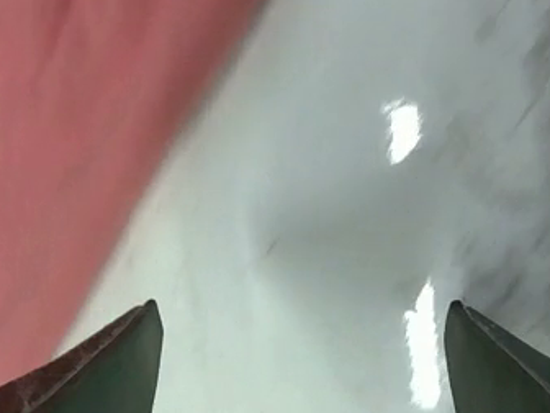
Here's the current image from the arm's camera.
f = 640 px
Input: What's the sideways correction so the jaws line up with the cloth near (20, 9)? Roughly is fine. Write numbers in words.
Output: eight centimetres left
